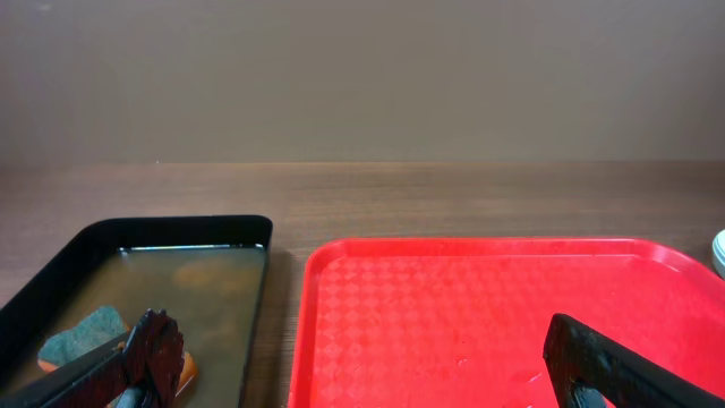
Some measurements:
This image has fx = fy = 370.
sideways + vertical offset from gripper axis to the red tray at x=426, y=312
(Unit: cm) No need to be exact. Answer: 6 centimetres to the right, 16 centimetres down.
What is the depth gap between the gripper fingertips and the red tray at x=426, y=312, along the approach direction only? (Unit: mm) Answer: 179 millimetres.
